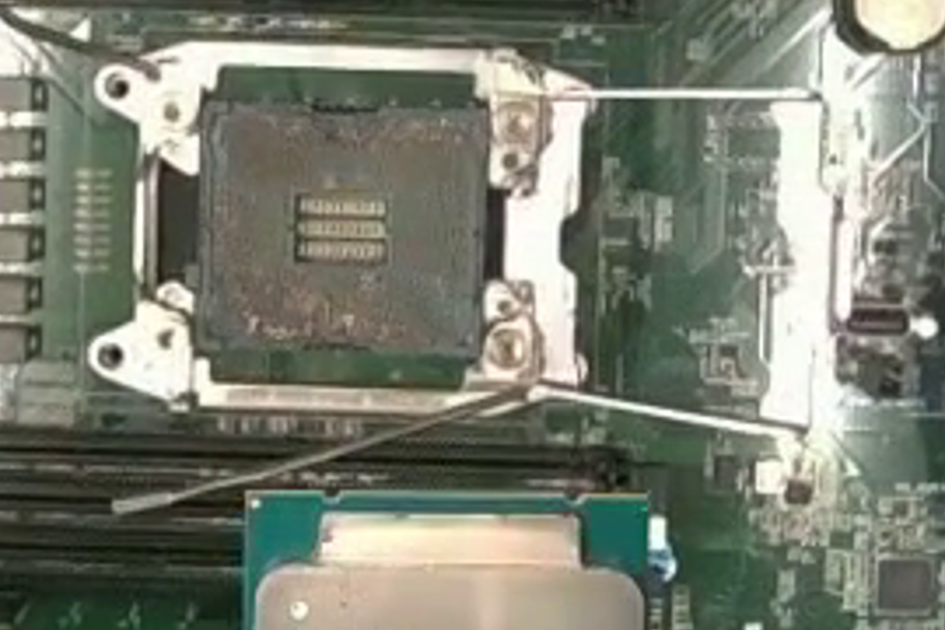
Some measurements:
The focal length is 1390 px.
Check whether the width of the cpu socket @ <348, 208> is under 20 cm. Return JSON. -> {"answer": true}
